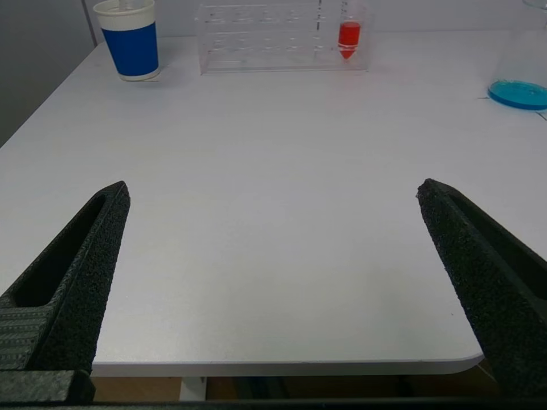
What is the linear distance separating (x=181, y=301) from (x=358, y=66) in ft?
1.44

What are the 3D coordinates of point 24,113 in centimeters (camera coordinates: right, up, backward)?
(-61.2, 22.6, -85.5)

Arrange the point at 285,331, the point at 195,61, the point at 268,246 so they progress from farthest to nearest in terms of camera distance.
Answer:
the point at 195,61 > the point at 268,246 > the point at 285,331

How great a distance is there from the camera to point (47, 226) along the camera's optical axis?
0.30m

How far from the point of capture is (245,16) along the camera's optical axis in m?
0.58

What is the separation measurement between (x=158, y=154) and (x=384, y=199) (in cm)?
22.9

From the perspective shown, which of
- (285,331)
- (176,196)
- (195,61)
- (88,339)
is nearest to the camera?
(88,339)

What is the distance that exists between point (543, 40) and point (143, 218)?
45.2cm

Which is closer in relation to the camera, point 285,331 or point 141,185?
point 285,331

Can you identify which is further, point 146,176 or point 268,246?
point 146,176

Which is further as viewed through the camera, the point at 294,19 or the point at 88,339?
the point at 294,19

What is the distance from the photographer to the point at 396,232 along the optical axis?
0.976 ft

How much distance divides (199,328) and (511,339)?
0.19 metres

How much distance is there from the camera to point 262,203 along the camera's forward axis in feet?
1.06

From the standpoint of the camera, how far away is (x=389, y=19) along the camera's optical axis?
0.66 metres

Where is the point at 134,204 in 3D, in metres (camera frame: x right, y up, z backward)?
(-0.124, 0.001, -0.319)

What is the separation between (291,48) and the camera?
548 mm

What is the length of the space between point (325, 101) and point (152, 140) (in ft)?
0.72

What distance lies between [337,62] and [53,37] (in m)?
0.60

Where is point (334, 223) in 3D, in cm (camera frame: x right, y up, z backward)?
(4.9, -1.5, -30.5)

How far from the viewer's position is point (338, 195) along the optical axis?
0.33 m

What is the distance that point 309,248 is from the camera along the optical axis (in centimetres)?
28.4

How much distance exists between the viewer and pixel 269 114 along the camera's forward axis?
0.44 meters
